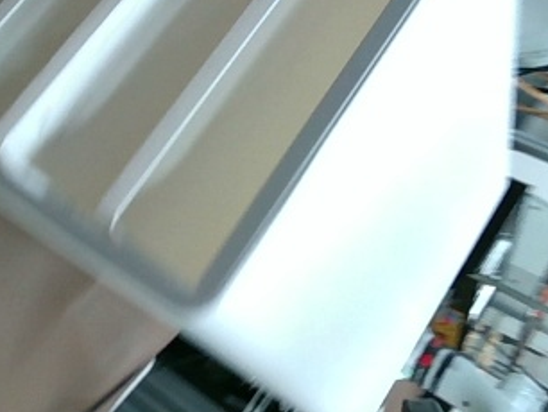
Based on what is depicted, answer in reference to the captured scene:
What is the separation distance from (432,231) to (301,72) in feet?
0.691

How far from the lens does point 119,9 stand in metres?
0.337

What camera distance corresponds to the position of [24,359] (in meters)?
0.637

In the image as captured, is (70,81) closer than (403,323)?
Yes

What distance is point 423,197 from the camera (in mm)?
423

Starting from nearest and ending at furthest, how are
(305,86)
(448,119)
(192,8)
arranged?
(305,86) < (192,8) < (448,119)

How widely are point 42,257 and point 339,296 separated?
0.327 m

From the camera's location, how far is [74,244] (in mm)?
300

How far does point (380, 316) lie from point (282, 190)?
0.207 meters

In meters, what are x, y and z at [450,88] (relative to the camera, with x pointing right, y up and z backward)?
(0.096, 0.065, -0.381)

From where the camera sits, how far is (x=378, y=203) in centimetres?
35.9

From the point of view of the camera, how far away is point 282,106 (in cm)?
29.6

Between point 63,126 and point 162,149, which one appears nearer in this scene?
point 162,149

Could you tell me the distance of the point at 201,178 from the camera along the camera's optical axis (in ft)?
0.959

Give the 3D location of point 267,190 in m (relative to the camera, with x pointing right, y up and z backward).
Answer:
(-0.003, 0.006, -0.273)

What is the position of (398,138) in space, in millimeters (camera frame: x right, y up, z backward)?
(61, 34, -345)

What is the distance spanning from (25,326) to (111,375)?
18.3 centimetres

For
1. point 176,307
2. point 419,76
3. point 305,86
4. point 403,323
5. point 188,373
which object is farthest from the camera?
point 188,373

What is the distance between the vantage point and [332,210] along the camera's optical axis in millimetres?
312

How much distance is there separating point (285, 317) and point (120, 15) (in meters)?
0.169

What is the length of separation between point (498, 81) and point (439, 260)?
0.471 ft

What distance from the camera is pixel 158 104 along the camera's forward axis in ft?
1.157
